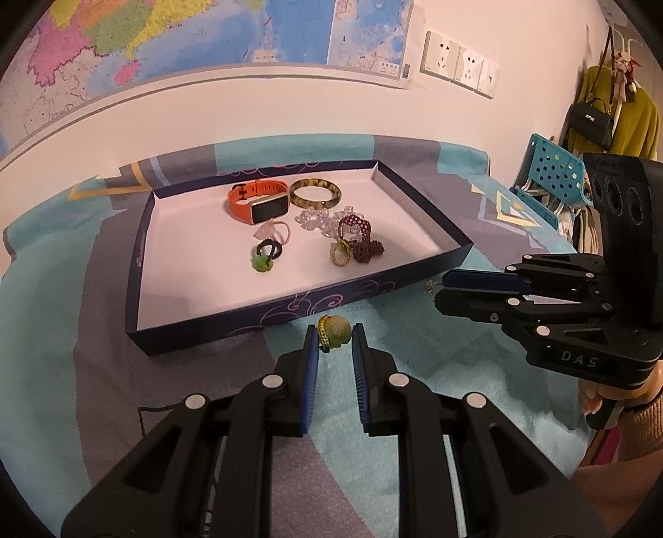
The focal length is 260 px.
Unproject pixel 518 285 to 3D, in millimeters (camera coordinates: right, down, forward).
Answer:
(118, 12, 131)

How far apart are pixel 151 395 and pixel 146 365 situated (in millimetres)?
24

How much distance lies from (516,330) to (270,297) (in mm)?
166

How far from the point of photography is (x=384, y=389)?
77mm

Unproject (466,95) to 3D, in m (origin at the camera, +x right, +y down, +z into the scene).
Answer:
(0.286, -0.370, 0.400)

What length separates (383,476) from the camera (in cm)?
10.9

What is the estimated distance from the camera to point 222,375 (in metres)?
0.14

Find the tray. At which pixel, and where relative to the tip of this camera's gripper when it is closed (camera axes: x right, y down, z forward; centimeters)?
(215,327), offset (-7.4, 0.3, 1.5)

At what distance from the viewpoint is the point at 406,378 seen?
7.8cm

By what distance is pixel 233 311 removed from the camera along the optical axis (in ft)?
0.47

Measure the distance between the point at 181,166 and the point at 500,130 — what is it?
2.429 ft

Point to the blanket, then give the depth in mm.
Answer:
(214, 369), 144 mm

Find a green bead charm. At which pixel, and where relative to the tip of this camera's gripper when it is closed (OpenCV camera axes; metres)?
(333, 332), offset (0.000, -0.003, -0.009)

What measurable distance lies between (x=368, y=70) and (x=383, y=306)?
35.7 centimetres

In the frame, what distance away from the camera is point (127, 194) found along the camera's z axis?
0.26m

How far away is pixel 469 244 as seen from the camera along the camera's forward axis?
22.1 centimetres

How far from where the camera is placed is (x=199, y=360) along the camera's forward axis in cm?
14.5

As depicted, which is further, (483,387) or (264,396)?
(483,387)

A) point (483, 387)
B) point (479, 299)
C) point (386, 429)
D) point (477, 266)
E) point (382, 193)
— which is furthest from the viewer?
point (382, 193)

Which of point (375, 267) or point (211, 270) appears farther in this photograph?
point (375, 267)

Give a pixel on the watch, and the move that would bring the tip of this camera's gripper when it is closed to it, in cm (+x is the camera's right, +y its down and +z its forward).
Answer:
(257, 201), offset (-7.2, -9.7, 10.0)
